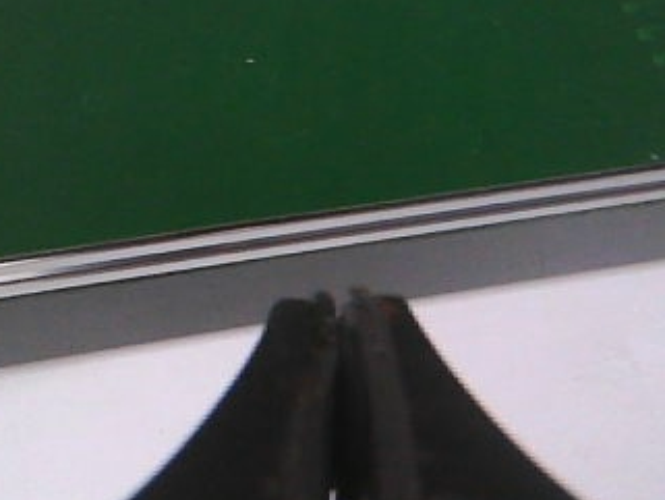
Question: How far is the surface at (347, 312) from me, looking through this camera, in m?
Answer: Its depth is about 0.12 metres.

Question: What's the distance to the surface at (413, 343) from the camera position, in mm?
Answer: Roughly 107 millimetres.

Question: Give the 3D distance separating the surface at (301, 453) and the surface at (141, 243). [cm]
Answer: 25 centimetres or so.

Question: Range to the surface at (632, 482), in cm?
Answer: Close to 38 centimetres.

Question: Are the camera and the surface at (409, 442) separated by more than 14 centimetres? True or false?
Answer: False.

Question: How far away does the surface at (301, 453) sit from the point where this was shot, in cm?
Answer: It's 9 centimetres away.

